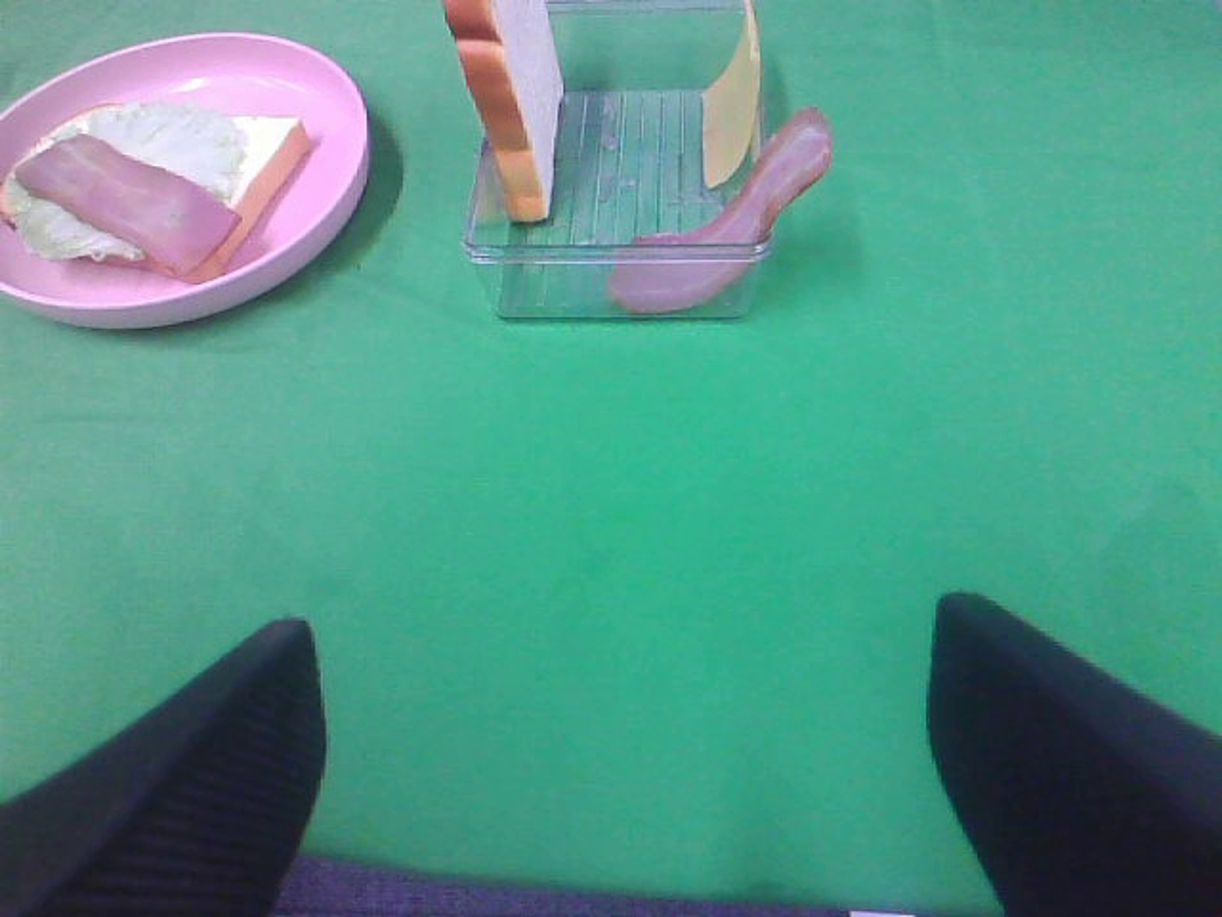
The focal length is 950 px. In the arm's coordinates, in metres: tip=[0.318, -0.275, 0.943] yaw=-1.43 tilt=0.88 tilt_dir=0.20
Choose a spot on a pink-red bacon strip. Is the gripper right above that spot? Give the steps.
Pink-red bacon strip: pixel (138, 201)
Going straight down, the gripper lands at: (640, 847)
Gap right in the picture ≈ -0.227 m
Gap up in the picture ≈ 0.277 m
Picture right, in the arm's axes = (cos(yaw), sin(yaw)) = (cos(-1.43), sin(-1.43)) = (0.140, -0.990)
Picture up, in the arm's axes = (-sin(yaw), cos(yaw)) = (0.990, 0.140)
Move = gap right · picture right + gap up · picture up = -0.227 · (0.140, -0.990) + 0.277 · (0.990, 0.140) = (0.242, 0.264) m
New position = tip + move = (0.318, -0.275) + (0.242, 0.264) = (0.560, -0.011) m
Length of the move = √(0.242² + 0.264²) = 0.358 m
Lined up (within 0.02 m)? 0.358 ≥ 0.02, so no
